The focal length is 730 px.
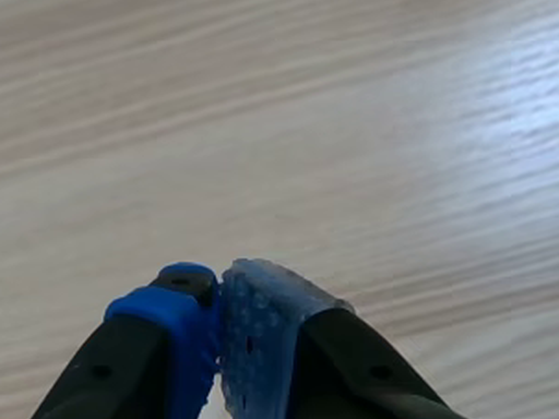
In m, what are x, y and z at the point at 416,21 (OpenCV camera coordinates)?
(0.043, -0.061, 0.250)

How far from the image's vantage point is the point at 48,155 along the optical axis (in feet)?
0.813

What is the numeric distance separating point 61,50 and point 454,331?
0.551 ft

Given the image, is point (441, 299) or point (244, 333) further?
point (441, 299)

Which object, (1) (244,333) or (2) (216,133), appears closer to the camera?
(1) (244,333)

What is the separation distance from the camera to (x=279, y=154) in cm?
23.8

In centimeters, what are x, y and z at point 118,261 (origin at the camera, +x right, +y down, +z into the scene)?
(-5.2, 1.7, 22.9)

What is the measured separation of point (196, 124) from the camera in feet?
0.805

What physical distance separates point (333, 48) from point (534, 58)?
0.061 metres

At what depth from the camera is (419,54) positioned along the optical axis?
24.6 cm

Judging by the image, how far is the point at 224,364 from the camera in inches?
5.02

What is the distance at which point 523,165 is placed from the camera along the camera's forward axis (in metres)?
0.227

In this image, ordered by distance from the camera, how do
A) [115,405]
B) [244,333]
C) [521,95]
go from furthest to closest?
[521,95] → [244,333] → [115,405]

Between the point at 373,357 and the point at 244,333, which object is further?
the point at 244,333

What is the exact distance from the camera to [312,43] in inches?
9.92

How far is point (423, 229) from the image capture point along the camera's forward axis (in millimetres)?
223

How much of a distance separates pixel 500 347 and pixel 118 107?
0.144 metres

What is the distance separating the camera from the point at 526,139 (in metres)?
0.230

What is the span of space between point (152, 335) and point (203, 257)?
128mm

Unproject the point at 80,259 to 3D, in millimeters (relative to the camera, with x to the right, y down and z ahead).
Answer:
(-65, 16, 231)

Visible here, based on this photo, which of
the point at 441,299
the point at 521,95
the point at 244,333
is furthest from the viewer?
the point at 521,95

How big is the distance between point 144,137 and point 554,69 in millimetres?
129
